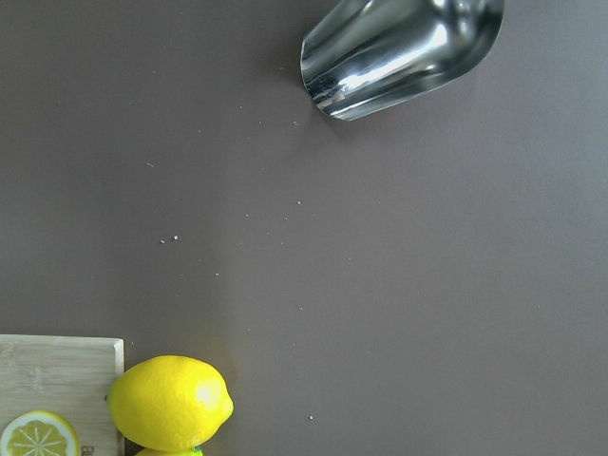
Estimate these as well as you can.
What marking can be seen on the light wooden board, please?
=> A lemon slice design
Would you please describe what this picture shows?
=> A shiny metal scoop lies at the top of a dark grey surface scattered with a few small specks, while a yellow lemon sits at the lower left beside a light wooden board with a lemon slice design on it.
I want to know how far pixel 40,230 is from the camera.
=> 35 cm
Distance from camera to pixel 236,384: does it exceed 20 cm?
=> yes
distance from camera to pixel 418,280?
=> 37 cm
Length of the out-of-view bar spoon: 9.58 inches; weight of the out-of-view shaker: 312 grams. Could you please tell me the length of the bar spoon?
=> 9.58 inches
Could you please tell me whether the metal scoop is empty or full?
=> The metal scoop is empty.
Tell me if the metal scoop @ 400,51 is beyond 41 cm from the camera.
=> no
